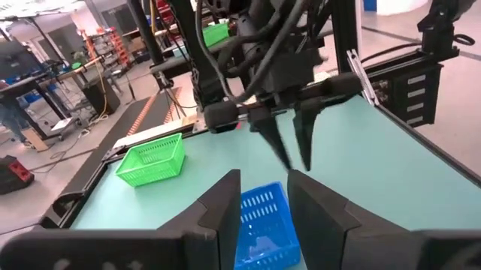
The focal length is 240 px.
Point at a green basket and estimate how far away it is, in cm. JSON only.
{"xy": [161, 150], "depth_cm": 64.8}
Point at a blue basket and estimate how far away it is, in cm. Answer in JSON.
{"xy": [267, 243], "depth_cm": 35.6}
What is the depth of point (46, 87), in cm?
360.0
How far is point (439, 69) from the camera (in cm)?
62.8
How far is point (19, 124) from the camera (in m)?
3.375
